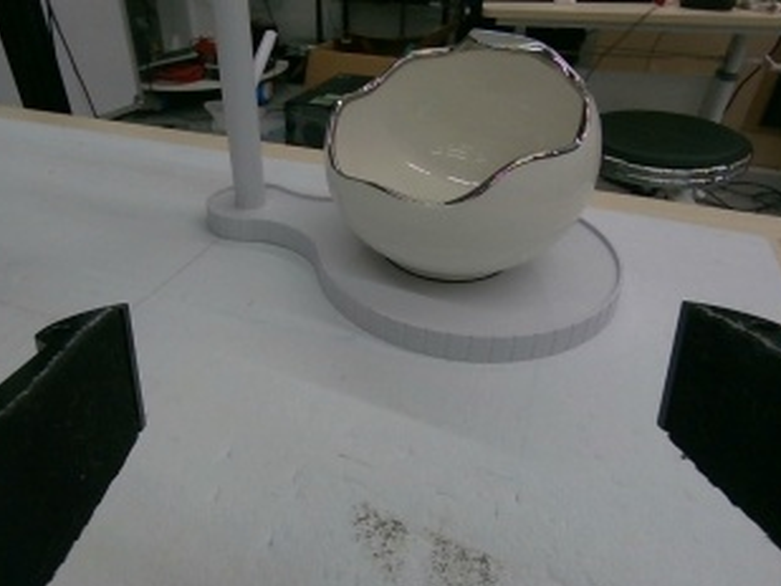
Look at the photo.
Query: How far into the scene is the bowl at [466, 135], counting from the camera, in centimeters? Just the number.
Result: 30.5
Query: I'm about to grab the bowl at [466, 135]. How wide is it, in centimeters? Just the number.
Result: 12.3
